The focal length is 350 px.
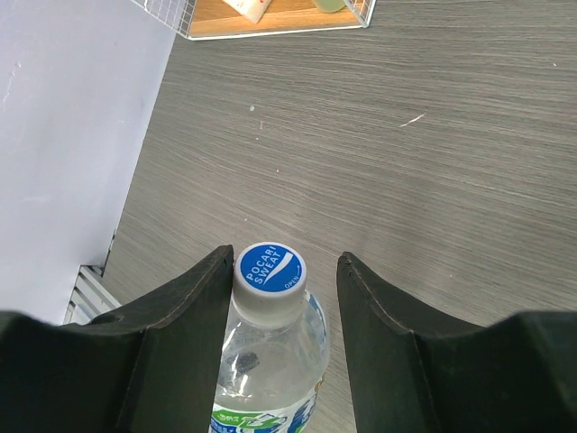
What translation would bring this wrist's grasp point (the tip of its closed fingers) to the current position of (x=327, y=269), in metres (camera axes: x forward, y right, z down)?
(0.215, 0.042, 0.037)

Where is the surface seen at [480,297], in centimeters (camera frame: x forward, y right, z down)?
(28.4, 15.4, 6.6)

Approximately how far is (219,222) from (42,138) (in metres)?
0.318

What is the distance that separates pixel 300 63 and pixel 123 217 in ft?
1.266

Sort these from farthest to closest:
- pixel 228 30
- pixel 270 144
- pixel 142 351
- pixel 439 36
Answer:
pixel 228 30
pixel 270 144
pixel 439 36
pixel 142 351

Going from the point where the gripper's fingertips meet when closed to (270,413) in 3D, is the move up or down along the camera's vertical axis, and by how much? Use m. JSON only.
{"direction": "down", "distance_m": 0.066}

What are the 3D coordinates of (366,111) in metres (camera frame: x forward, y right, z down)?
(0.358, 0.078, -0.106)

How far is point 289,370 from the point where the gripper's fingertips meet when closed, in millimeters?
48

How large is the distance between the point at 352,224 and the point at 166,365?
0.970ft

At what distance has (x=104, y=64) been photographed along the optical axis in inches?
21.68

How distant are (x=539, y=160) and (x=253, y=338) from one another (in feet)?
0.857

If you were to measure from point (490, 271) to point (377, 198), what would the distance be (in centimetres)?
11.6

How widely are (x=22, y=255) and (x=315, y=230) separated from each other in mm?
505

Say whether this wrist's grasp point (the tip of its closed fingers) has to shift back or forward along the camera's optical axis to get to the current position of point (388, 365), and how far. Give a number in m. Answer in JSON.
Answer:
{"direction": "back", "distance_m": 0.077}

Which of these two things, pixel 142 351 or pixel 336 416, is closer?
pixel 142 351

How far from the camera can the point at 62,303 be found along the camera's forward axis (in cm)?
65.2

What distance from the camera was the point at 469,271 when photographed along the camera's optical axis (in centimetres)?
29.0

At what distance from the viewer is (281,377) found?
14.8 cm

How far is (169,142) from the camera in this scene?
540 millimetres

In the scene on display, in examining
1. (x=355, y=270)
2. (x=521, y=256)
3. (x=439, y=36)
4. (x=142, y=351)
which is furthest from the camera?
(x=439, y=36)

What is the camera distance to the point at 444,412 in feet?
0.178

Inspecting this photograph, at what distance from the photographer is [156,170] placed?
1.811ft

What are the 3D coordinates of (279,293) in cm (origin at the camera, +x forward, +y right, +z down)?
(13.1, -0.4, 2.9)

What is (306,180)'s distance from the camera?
391mm

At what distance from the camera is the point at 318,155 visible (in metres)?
0.385

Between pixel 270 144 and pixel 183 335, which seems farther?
pixel 270 144

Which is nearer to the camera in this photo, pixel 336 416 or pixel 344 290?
pixel 344 290
